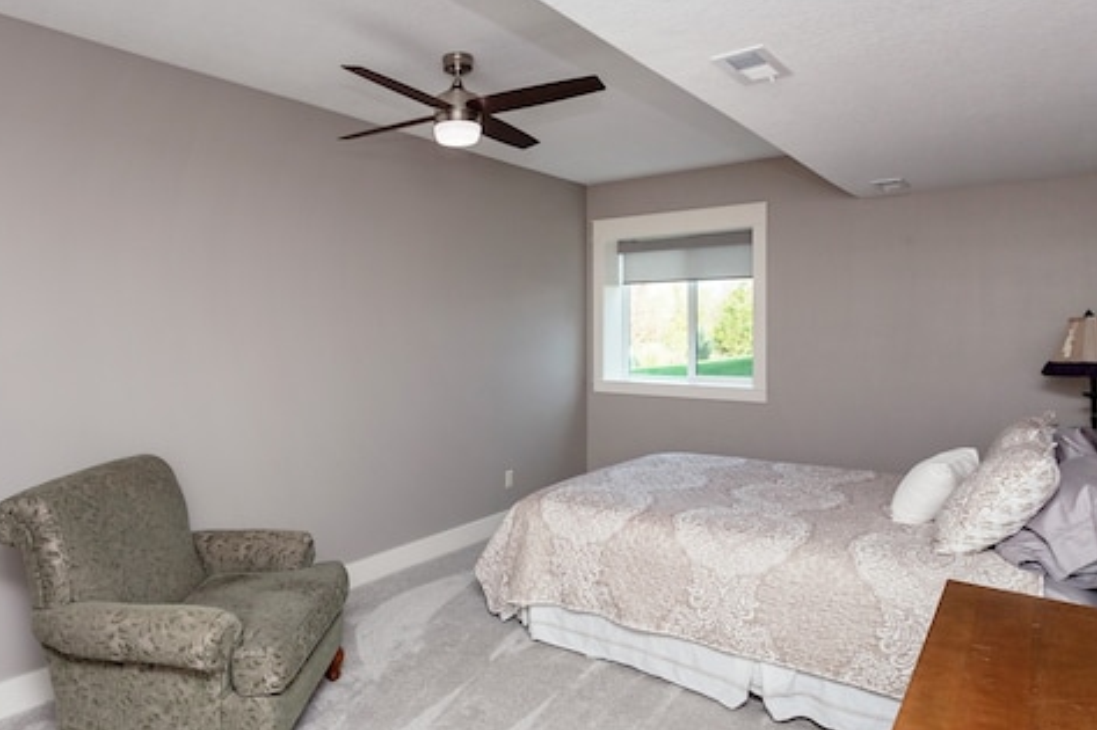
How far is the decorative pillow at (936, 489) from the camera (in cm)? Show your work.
Opposite edges: (960, 447), (897, 524)
Real size ≈ 38.8 cm
Size in the image = √((960 − 897)² + (524 − 447)²) = 99 px
Focal length ≈ 750 px
Depth = focal length × real size ÷ size in the image = 750 × 38.8 ÷ 99 = 293.9 cm
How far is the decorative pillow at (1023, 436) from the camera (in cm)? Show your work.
Opposite edges: (983, 454), (1054, 448)
Real size ≈ 27.0 cm
Size in the image = √((1054 − 983)² + (454 − 448)²) = 71 px
Depth = focal length × real size ÷ size in the image = 750 × 27.0 ÷ 71 = 285.2 cm
